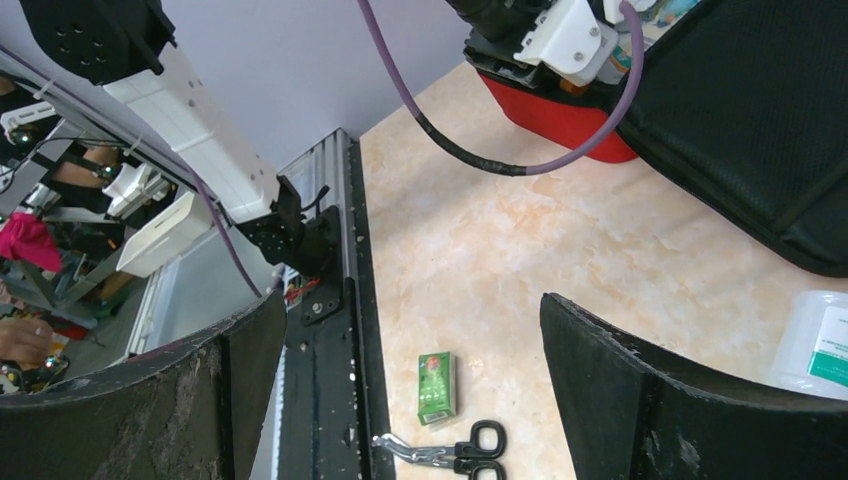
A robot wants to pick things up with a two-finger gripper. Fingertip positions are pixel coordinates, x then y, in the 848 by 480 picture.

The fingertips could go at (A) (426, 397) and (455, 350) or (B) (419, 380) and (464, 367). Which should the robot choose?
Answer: B

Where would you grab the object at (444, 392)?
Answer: [[413, 381], [470, 374]]

